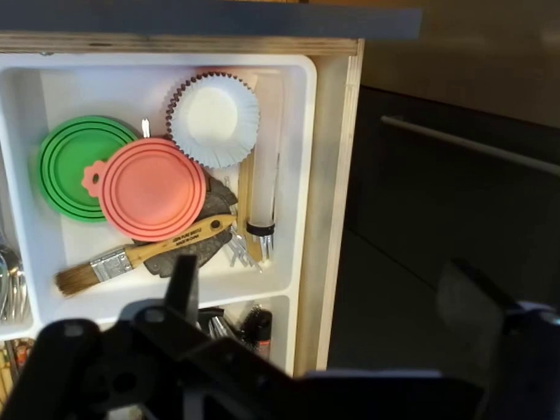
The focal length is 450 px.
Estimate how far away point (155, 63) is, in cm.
33.5
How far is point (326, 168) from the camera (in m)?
0.38
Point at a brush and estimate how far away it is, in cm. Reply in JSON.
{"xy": [145, 251], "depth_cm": 41.0}
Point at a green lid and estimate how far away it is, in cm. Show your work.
Pixel: (78, 167)
Opposite edges: (60, 212), (98, 116)
Apparent span = √((98 - 60)² + (212 - 116)²) = 103 px
Actual span ≈ 8.9 cm
Distance from the camera = focal length × actual span / apparent span = 450 × 8.9 / 103 = 38.9 cm
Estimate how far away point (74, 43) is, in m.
0.31
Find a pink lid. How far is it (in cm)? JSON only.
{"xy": [151, 188], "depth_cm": 39.7}
